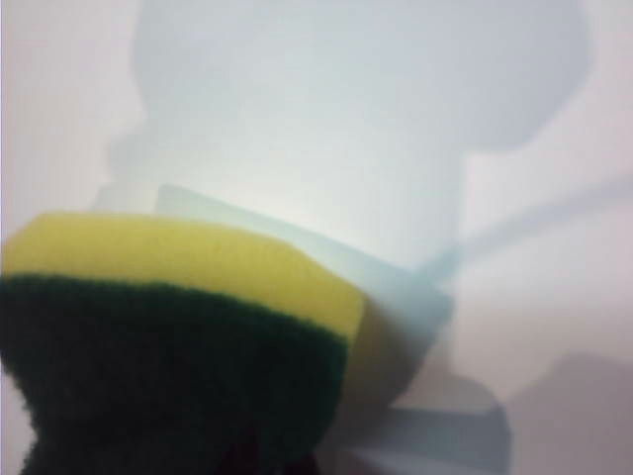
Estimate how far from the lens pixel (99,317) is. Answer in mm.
91
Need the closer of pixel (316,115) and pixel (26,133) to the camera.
pixel (316,115)
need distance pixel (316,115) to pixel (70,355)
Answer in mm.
68
